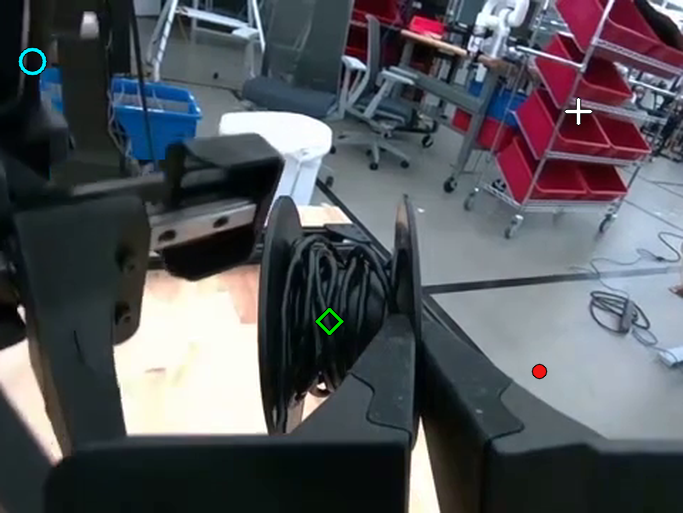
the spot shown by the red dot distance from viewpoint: 185 cm
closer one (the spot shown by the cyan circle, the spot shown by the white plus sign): The spot shown by the cyan circle
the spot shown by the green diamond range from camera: 11 cm
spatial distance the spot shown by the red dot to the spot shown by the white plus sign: 185 cm
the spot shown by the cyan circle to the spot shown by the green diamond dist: 10 cm
